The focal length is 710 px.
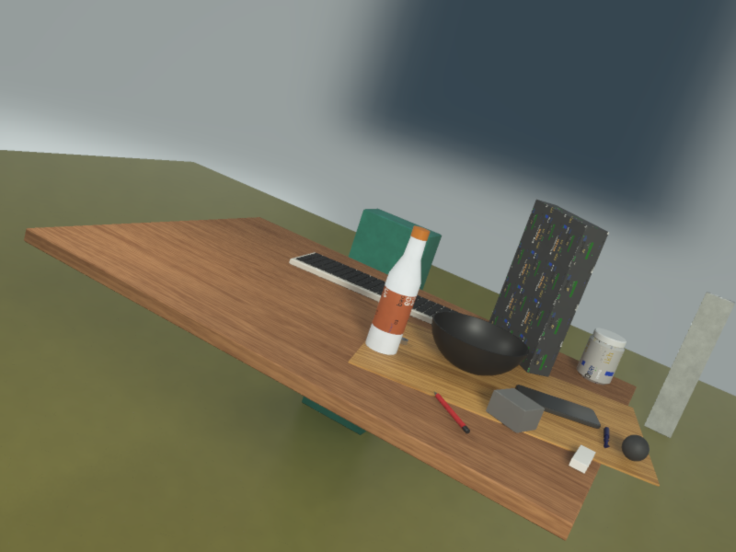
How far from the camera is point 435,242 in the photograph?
8.977ft

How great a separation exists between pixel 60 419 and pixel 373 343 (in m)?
1.51

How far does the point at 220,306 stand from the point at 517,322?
24.67 inches

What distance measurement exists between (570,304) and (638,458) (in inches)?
13.57

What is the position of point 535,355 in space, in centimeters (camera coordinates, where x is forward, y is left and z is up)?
(142.0, -33.3, -15.8)

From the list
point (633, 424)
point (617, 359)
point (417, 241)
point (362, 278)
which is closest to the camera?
point (417, 241)

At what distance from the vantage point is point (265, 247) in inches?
67.14

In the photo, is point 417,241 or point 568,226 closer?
point 417,241

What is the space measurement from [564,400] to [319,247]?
80.4 centimetres

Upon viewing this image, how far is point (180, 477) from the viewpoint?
2.25 m

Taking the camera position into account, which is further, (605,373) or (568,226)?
(605,373)

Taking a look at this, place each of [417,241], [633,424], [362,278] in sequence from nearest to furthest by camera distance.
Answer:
[417,241]
[633,424]
[362,278]

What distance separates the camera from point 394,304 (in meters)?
1.25

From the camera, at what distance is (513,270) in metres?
1.57

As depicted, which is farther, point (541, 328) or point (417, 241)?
point (541, 328)

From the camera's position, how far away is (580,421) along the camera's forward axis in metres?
1.26

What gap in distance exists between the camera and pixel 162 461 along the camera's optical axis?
2.30 metres

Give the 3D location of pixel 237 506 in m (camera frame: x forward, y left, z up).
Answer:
(2.201, 0.401, -0.710)

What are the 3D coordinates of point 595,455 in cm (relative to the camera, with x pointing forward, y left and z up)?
(114.5, -36.5, -28.8)

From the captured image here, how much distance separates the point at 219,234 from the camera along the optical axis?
1693 mm

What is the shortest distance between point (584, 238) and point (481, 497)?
1640 mm

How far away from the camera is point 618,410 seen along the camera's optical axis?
138.6 cm

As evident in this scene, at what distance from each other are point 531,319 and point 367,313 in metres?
0.33
